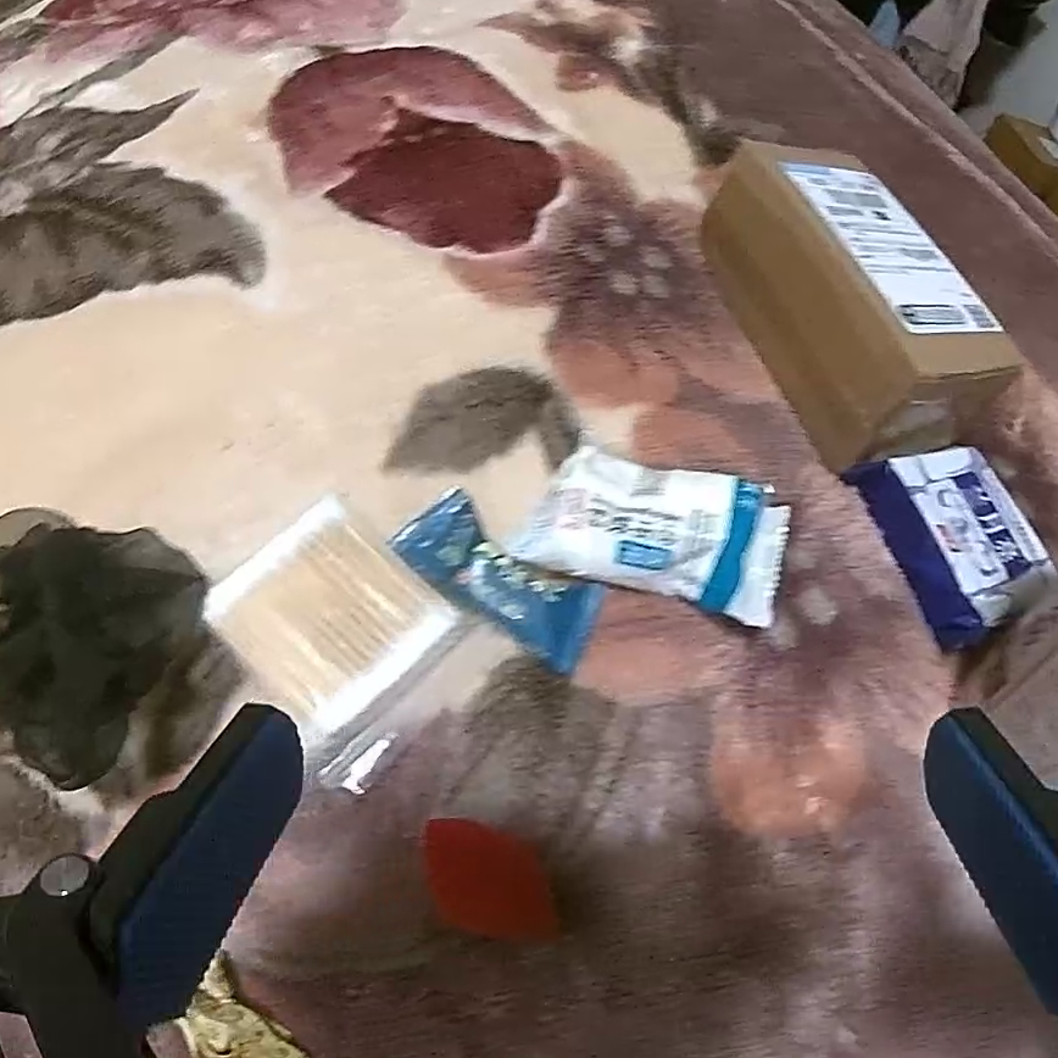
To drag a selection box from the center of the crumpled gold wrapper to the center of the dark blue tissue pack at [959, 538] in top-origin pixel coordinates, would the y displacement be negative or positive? negative
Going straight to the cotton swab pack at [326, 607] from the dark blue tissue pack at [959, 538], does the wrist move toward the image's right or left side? left
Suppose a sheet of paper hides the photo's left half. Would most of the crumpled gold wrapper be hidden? yes
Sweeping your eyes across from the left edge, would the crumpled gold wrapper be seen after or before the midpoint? before
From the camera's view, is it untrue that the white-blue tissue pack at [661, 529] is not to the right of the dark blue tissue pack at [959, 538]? no
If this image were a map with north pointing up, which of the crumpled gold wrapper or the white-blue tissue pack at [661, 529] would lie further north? the white-blue tissue pack
